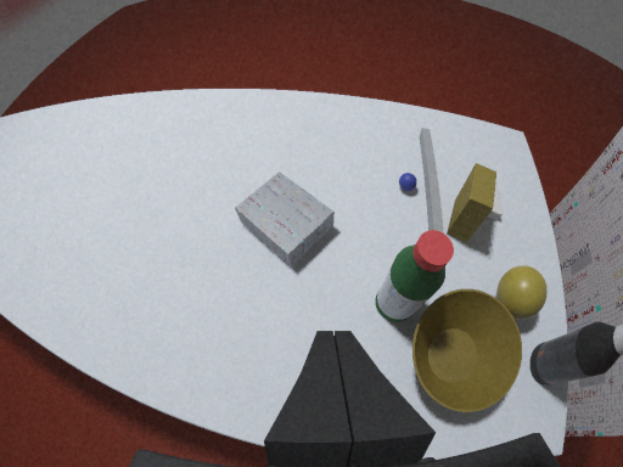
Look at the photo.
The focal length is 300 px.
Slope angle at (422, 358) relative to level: 56°
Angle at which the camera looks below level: 60°
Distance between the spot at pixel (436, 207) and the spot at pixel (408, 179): 5.5cm
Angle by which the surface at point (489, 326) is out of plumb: 33°
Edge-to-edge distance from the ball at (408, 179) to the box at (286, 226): 11.3cm
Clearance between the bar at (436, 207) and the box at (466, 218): 1.2cm
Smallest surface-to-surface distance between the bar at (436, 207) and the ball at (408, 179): 1.7cm
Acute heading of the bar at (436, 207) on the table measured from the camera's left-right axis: 82°
